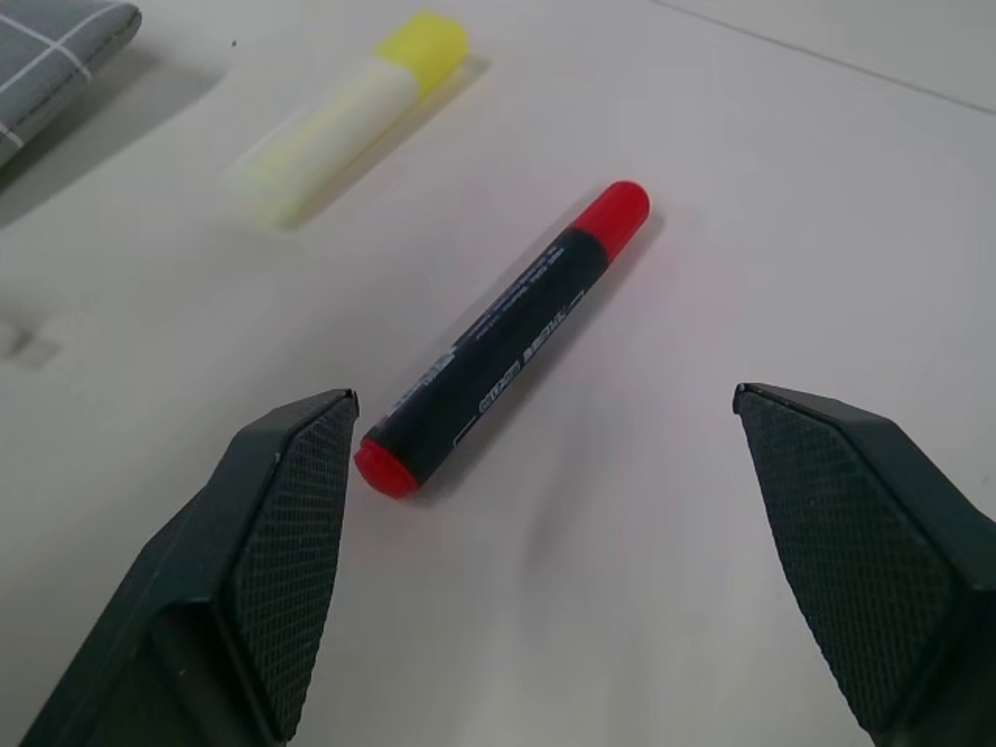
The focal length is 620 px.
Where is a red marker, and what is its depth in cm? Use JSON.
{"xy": [413, 439], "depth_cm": 15.5}
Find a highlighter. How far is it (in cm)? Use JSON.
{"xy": [277, 178], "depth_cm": 21.3}
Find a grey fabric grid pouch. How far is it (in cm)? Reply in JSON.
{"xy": [56, 42], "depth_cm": 22.7}
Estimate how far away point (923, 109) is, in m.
0.245
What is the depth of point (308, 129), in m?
0.221
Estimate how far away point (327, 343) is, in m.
0.179
